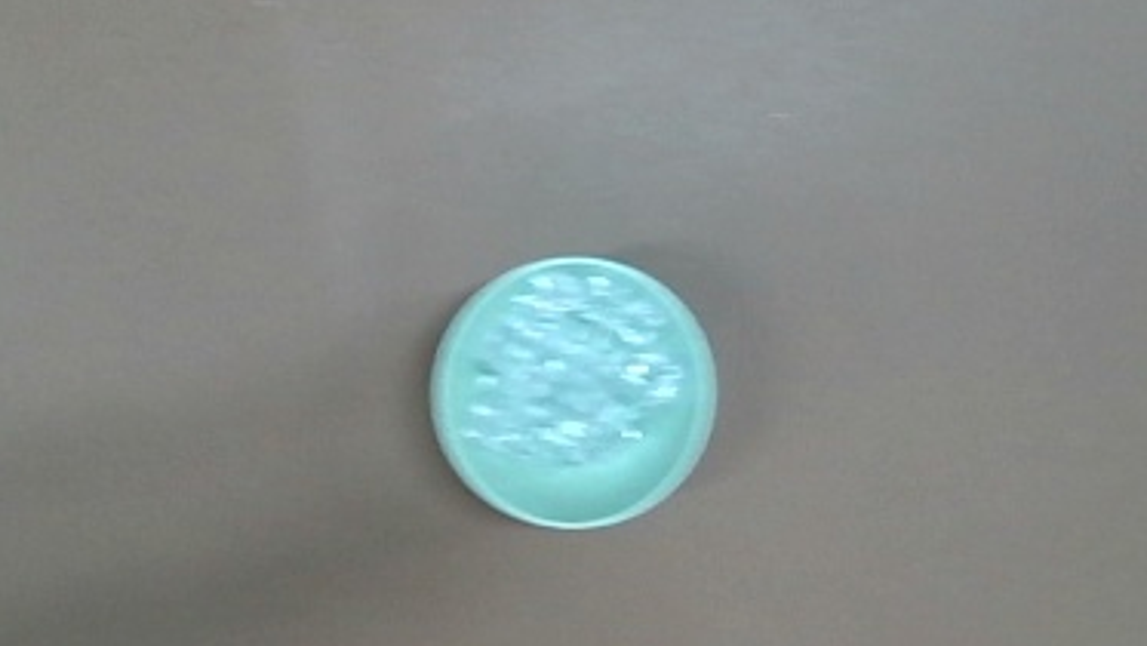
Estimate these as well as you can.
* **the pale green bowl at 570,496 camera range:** 60.1 cm.
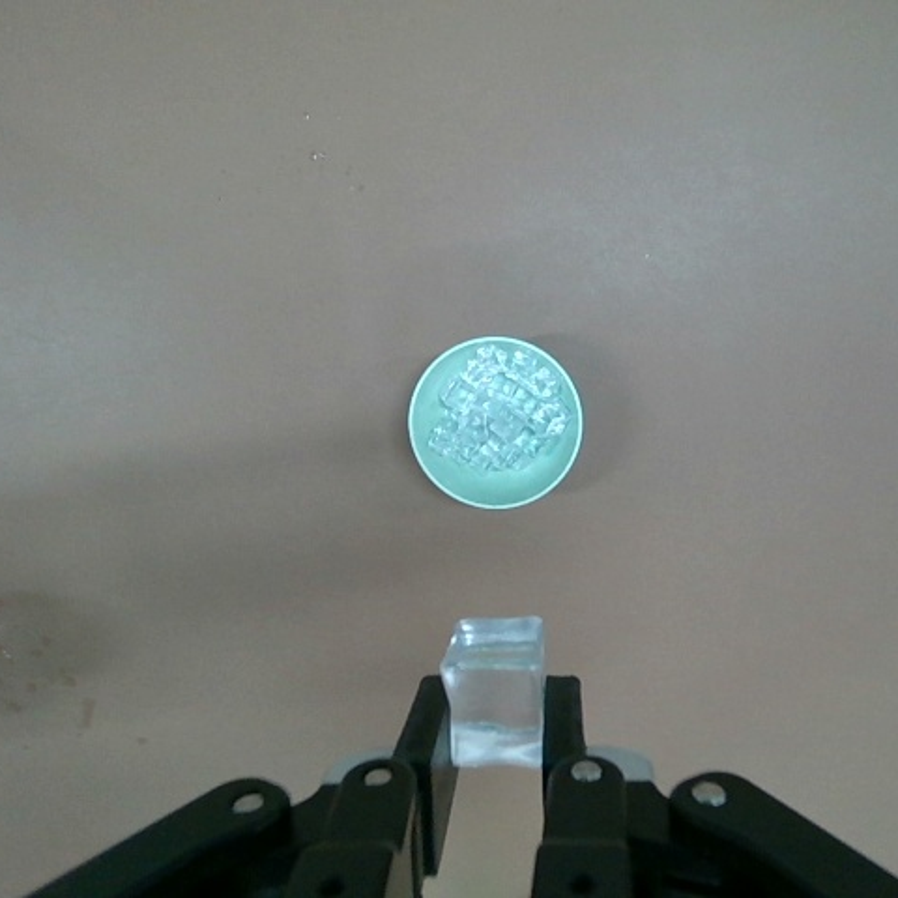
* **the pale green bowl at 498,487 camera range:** 58.4 cm.
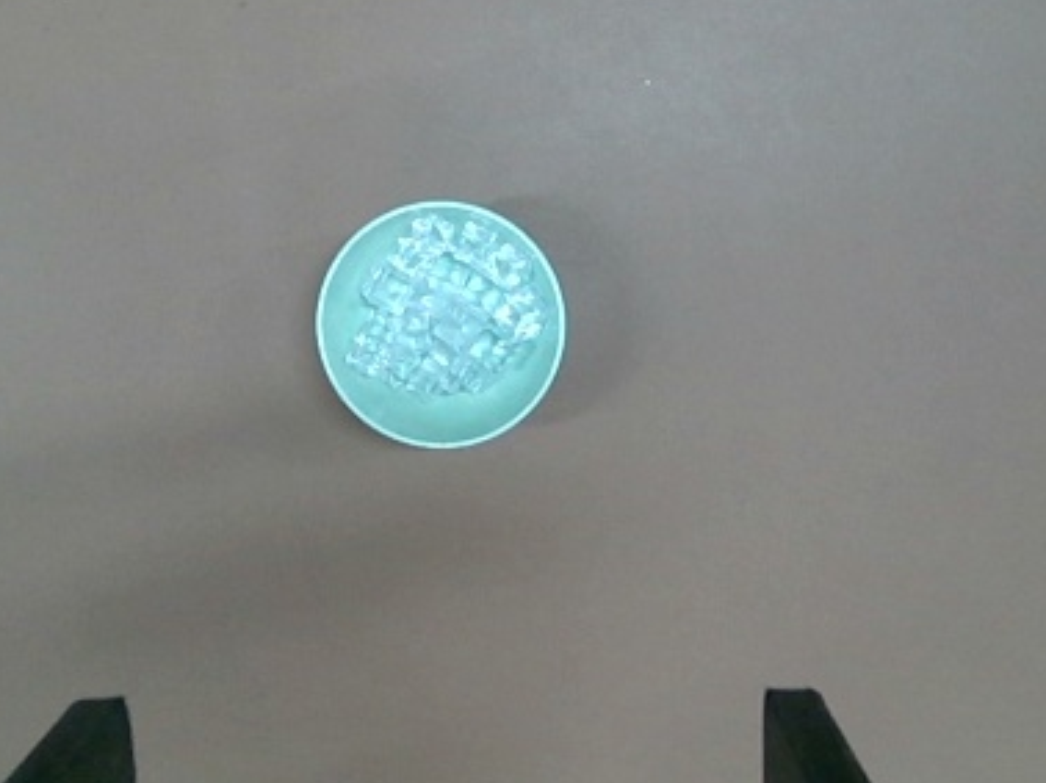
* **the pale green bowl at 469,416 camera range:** 59.7 cm.
